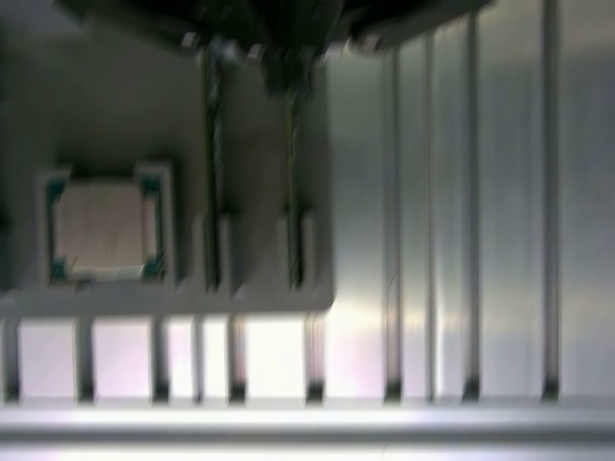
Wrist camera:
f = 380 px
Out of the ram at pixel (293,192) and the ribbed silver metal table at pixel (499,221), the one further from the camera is the ribbed silver metal table.
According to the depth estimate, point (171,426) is 196 millimetres from the camera.
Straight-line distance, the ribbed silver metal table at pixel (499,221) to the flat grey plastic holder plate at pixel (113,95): 200 millimetres.
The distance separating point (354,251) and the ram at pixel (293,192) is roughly 49 millimetres.
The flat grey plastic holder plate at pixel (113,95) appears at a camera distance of 182 millimetres.
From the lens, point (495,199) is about 188 millimetres away.
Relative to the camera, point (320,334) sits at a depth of 195 millimetres.
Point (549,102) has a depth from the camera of 188 millimetres.
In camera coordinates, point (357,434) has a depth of 195 millimetres.
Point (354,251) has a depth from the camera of 189 millimetres.
